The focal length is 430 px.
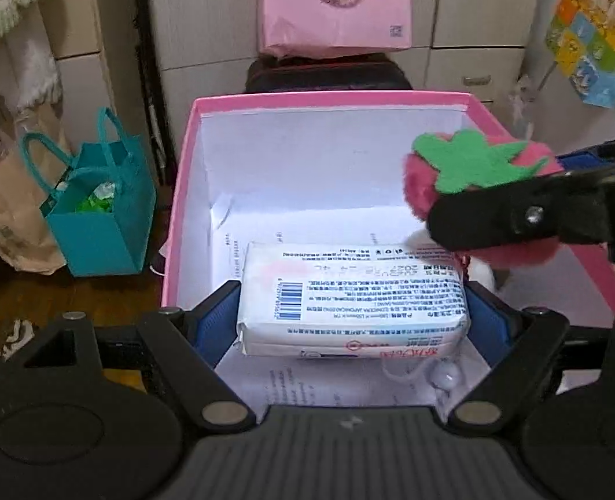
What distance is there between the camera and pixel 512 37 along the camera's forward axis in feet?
3.418

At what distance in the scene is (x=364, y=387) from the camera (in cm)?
25.0

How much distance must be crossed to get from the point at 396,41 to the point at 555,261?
0.748 meters

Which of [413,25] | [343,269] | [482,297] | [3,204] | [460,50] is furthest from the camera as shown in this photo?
[460,50]

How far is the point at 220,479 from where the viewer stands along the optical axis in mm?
49

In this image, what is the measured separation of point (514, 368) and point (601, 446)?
0.089ft

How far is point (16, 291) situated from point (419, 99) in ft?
4.048

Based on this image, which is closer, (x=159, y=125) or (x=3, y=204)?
(x=3, y=204)

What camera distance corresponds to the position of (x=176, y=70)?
3.006 ft

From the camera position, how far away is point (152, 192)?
1.051 metres

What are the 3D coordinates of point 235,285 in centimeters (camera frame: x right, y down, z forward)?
(-2.4, 1.2, 14.5)

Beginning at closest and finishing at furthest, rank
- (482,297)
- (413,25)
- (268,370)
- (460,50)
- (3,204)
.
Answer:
(482,297) → (268,370) → (3,204) → (413,25) → (460,50)

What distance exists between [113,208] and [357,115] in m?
0.643

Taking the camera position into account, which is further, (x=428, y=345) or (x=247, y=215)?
(x=247, y=215)

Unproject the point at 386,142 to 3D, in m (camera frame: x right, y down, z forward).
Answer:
(0.058, -0.080, 0.312)

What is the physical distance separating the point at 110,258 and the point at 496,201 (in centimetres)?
88.6

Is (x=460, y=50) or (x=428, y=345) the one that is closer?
(x=428, y=345)

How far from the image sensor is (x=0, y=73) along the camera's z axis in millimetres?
778

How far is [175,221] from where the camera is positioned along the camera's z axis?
0.193m

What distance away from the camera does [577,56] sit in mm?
768

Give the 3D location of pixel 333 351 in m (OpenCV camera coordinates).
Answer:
(0.008, 0.034, 0.140)

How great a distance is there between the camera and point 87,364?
7.8 cm

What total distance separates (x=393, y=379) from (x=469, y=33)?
1.074m
